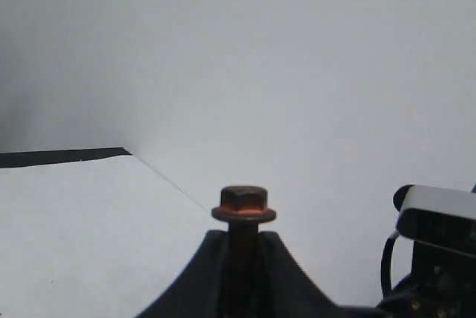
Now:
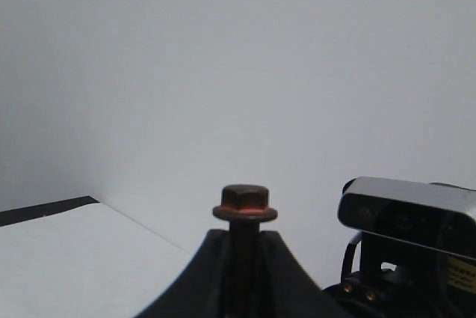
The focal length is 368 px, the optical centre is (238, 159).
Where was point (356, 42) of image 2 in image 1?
[416, 33]
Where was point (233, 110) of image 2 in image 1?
[277, 89]
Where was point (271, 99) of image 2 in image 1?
[318, 83]
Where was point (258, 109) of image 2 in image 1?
[302, 91]
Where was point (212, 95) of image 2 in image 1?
[258, 71]
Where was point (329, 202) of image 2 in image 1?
[361, 192]
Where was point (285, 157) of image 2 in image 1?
[323, 142]
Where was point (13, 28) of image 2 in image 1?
out of view
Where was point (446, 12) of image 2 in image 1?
out of view
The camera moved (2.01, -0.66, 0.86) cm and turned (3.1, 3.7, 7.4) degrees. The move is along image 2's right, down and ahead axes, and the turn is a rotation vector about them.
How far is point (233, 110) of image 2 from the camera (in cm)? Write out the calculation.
In image 1: (277, 89)
Lens distortion: small
Without the rotation = (277, 89) rotated by (-3.1, -3.7, -7.4) degrees = (245, 107)
Parallax in x = 245 − 233 = 12 px
Pixels from centre = 245 − 238 = 7 px
Depth = (focal length × move right − pixels from centre × move ahead) ÷ parallax = (368 × 2.01 − 7 × 0.86) ÷ 12 = (739.68 − 6.02) ÷ 12 = 733.66 ÷ 12 = 61.1 cm
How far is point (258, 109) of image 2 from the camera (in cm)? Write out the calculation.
In image 1: (302, 91)
Lens distortion: small
Without the rotation = (302, 91) rotated by (-3.1, -3.7, -7.4) degrees = (270, 106)
Parallax in x = 270 − 258 = 12 px
Pixels from centre = 270 − 238 = 32 px
Depth = (focal length × move right − pixels from centre × move ahead) ÷ parallax = (368 × 2.01 − 32 × 0.86) ÷ 12 = (739.68 − 27.52) ÷ 12 = 712.16 ÷ 12 = 59.3 cm
